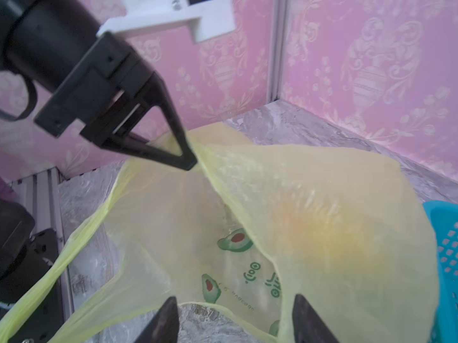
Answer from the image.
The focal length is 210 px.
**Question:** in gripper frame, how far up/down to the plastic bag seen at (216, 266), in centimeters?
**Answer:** Down by 17.3 centimeters

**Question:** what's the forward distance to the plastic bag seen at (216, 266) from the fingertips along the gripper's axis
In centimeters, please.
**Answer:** 18.8 centimeters

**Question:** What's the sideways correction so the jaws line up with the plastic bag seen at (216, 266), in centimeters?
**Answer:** Left by 2.4 centimeters

